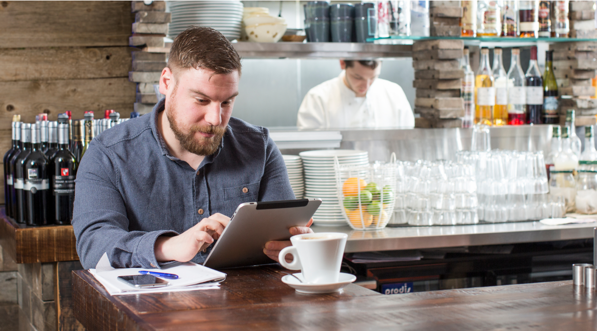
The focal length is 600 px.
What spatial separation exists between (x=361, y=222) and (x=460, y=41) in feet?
3.22

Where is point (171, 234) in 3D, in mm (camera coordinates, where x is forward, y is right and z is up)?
(1367, -290, -157)

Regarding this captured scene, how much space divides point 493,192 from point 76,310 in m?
1.79

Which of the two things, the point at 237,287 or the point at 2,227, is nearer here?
the point at 237,287

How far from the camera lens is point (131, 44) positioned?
8.22 ft

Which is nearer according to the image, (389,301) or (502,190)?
(389,301)

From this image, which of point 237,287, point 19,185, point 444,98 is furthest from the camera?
point 444,98

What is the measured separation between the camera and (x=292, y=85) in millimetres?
3461

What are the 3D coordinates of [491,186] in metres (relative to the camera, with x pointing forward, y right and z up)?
(2.50, 0.80, -0.09)

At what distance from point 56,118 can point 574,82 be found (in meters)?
2.43

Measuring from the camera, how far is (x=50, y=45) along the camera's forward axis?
8.45 feet

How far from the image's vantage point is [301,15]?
3.20m

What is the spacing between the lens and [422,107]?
9.36ft

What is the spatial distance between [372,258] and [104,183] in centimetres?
119

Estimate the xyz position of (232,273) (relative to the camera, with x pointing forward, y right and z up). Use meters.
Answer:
(1.33, -0.15, -0.24)

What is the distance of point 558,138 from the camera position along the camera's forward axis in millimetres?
2838

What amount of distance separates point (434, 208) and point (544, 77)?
1130 millimetres

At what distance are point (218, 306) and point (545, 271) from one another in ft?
6.35

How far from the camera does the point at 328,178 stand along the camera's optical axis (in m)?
2.45

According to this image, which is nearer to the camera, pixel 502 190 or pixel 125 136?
pixel 125 136

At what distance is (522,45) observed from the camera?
3.00 m

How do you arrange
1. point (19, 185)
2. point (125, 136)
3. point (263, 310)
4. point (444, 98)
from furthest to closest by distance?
point (444, 98), point (19, 185), point (125, 136), point (263, 310)

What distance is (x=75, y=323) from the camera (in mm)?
1940
